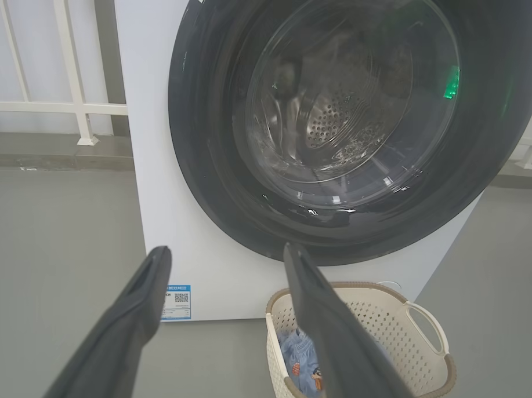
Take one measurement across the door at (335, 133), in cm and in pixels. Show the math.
Actual size ≈ 46.4 cm
Edge pixels: (170, 133), (523, 133)
Size in pixels = 523 − 170 = 353 px
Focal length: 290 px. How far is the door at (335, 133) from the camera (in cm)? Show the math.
Distance from the camera = focal length × actual size ÷ size in pixels = 290 × 46.4 ÷ 353 = 38.1 cm
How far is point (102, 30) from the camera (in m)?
0.941
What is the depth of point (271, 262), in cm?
51.4
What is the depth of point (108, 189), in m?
1.030
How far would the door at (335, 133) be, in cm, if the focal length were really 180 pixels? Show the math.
Distance from the camera = focal length × actual size ÷ size in pixels = 180 × 46.4 ÷ 353 = 23.7 cm
